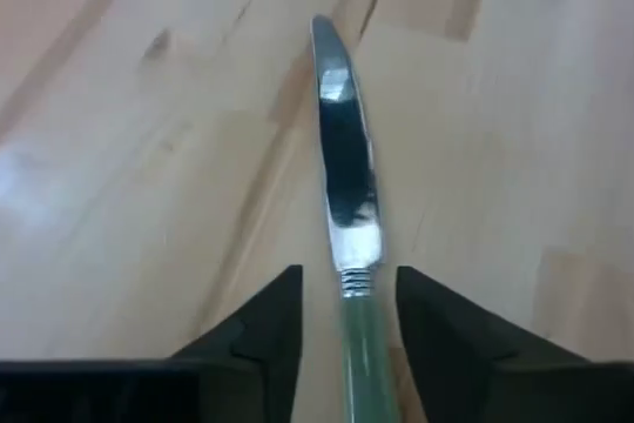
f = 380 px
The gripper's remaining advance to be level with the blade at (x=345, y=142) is 4.5 cm.
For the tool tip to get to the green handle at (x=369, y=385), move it 0.5 cm to the right, 3.0 cm down and 0.9 cm back.
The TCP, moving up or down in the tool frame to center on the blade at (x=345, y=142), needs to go 3.2 cm up.
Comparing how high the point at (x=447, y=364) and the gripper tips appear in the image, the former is lower.
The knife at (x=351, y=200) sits 3.3 cm from the gripper's fingertips.
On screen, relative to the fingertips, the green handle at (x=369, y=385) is lower.
